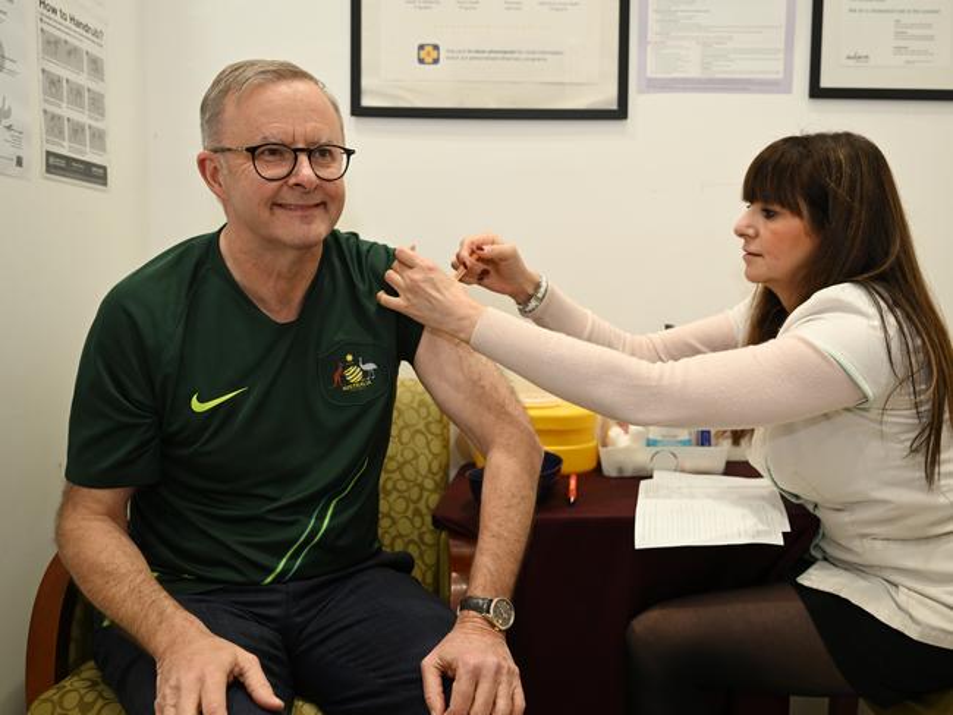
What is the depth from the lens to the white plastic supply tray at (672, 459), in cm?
193.9
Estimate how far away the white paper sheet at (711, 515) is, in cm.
161.7
